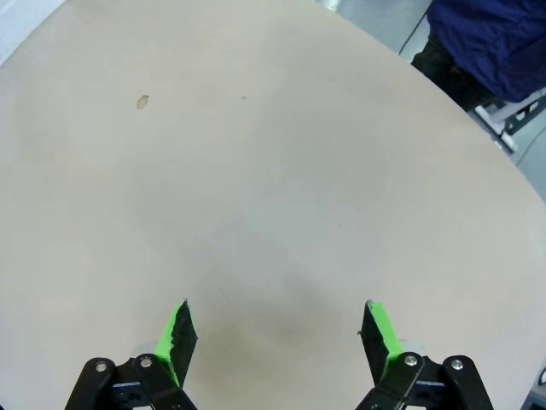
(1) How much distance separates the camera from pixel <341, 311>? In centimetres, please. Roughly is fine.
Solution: roughly 25 centimeters
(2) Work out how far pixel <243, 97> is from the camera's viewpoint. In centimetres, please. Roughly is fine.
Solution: roughly 27 centimeters
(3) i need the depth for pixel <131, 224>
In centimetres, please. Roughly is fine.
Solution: roughly 24 centimeters
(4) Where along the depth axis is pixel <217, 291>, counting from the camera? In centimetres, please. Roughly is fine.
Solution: roughly 24 centimeters
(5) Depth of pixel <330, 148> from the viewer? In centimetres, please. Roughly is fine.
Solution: roughly 28 centimeters
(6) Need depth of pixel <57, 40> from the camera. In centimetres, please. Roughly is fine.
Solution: roughly 26 centimeters
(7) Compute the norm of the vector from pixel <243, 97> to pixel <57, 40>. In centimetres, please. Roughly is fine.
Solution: roughly 25 centimeters
